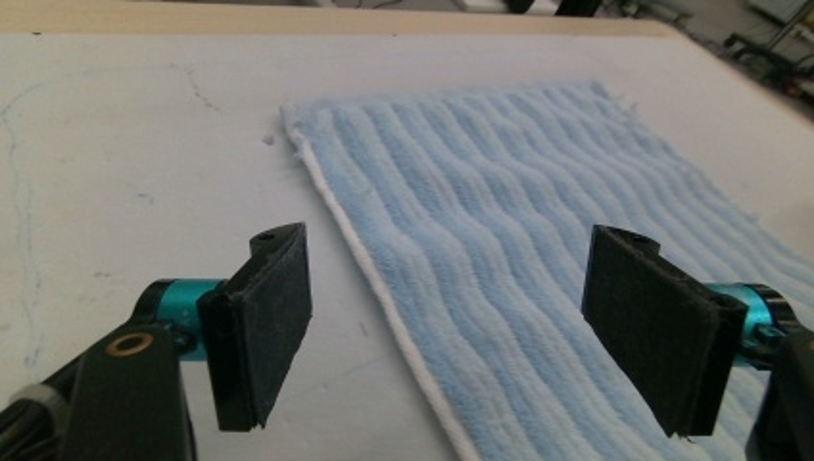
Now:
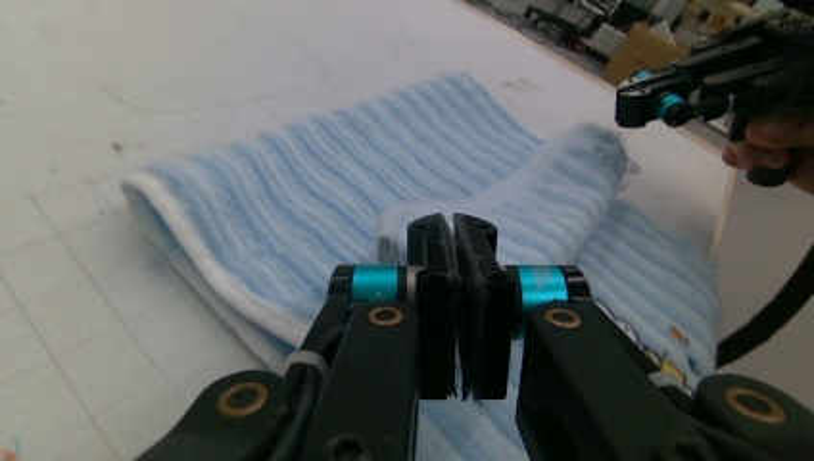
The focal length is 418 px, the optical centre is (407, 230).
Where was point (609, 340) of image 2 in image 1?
on the gripper
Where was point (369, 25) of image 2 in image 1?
[686, 146]
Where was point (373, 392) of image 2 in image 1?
on the gripper
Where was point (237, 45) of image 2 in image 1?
[568, 195]
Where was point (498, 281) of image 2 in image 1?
on the gripper
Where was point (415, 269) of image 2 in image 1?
on the gripper
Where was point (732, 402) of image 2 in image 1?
on the gripper
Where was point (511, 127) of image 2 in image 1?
out of view
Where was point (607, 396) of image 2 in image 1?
on the gripper
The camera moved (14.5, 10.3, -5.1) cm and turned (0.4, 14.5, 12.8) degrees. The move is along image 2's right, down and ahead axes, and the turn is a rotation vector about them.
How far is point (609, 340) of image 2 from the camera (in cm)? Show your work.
Same point in image 1: it moves with the camera, so can't triangulate
Estimated depth ≈ 6.6 cm
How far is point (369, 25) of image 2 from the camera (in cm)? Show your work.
Same point in image 1: (686, 146)
Lens distortion: small
With the camera's turn undone = (686, 146) rotated by (-0.4, -14.5, -12.8) degrees = (532, 117)
Parallax in x = 532 − 369 = 163 px
Pixels from centre = 532 − 407 = 125 px
Depth = (focal length × move right − pixels from centre × move ahead) / parallax = (418 × 14.5 − 125 × (-5.1)) / 163 = (6061 − (-637.5)) / 163 = 6698.5 / 163 = 41.1 cm
